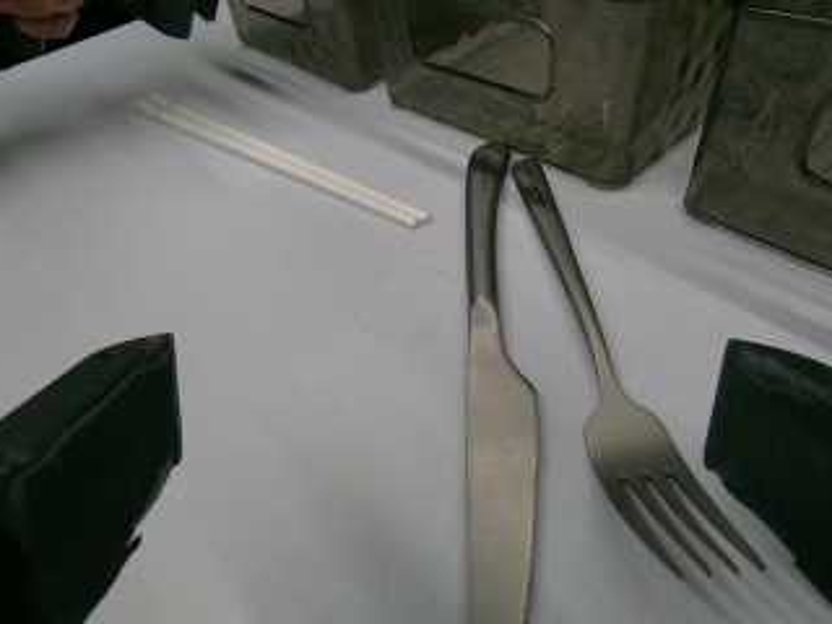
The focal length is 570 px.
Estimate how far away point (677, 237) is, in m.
0.21
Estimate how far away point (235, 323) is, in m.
0.22
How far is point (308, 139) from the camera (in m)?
0.31
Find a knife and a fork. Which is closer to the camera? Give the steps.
Knife: pixel (500, 401), depth ≈ 17.3 cm
Fork: pixel (638, 464), depth ≈ 15.2 cm
Compare the depths: 15.2 < 17.3
Closer to the camera: fork
